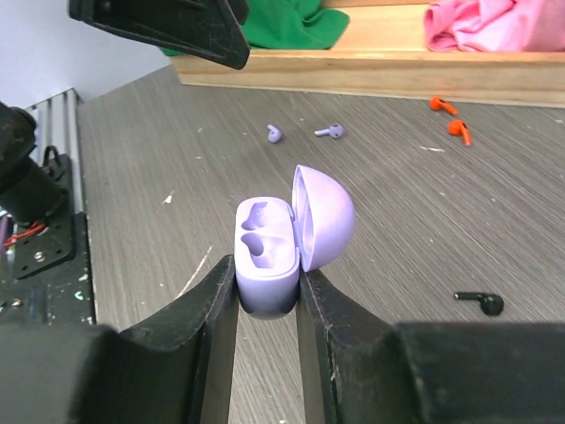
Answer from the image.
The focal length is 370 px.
How far into the scene is the surface at (139, 213), counting from the camera in cm? Digits only. 42.3
what depth is the surface at (328, 417) at
Answer in cm. Digits only. 6.4
Which has the lower depth value, the surface at (495, 80) or the surface at (317, 26)? surface at (495, 80)
Is the surface at (224, 296) nearer to the camera than the surface at (385, 87), or the other way round? surface at (224, 296)
what depth is the surface at (338, 133) at
Answer in cm. Digits only. 42.4
I want to know how far the surface at (224, 296) is from the surface at (139, 213). Answer in cm. Digits only. 35.2
